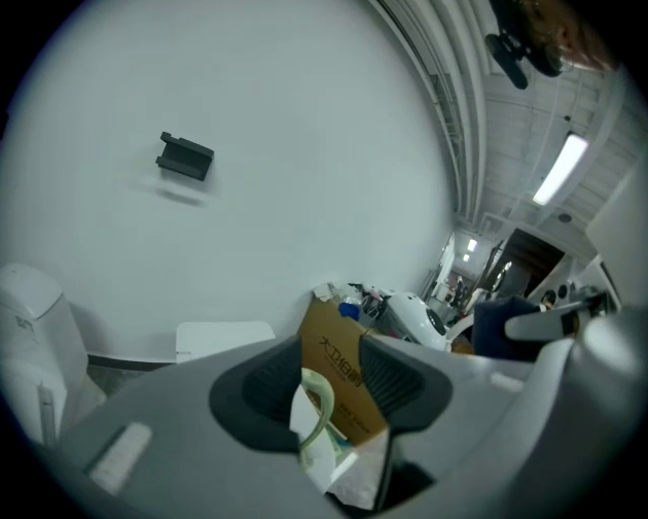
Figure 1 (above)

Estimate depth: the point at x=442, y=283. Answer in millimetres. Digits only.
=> 3763
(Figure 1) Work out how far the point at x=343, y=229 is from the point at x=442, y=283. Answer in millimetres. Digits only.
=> 4438
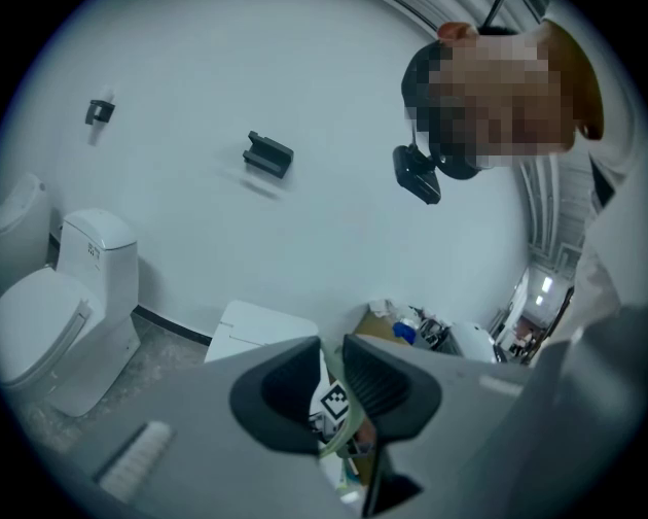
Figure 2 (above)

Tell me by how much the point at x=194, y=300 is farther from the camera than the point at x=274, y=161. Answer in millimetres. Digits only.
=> 139
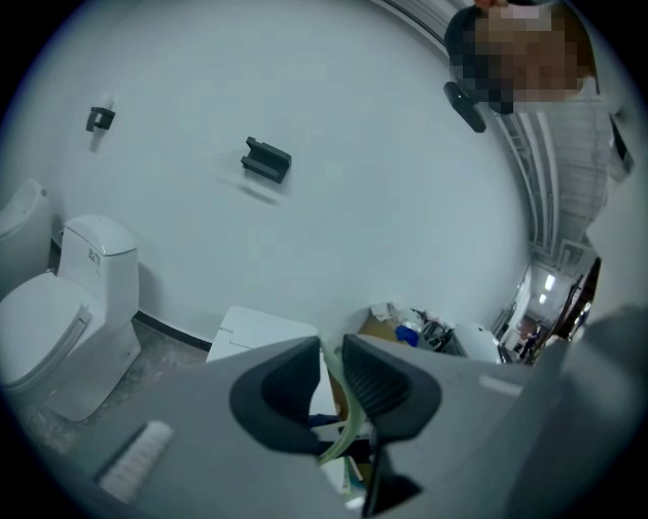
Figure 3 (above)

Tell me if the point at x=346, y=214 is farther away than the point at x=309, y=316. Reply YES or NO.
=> NO
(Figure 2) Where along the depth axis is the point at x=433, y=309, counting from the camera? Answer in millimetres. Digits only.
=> 1026
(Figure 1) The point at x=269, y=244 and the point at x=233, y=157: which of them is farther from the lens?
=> point at x=269, y=244
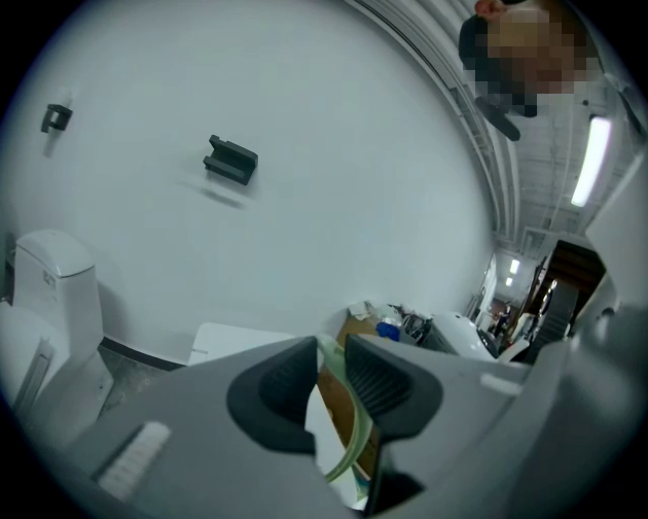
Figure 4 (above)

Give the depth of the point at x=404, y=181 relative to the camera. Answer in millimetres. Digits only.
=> 778
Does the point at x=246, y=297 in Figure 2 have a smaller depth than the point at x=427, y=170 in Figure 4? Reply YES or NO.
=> YES
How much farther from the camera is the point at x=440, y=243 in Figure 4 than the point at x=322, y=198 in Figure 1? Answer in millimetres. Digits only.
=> 351
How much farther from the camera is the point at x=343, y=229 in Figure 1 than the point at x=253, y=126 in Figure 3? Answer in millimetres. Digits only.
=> 415
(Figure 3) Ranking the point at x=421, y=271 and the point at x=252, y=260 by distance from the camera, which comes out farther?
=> point at x=421, y=271
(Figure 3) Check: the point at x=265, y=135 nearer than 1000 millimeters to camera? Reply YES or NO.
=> YES
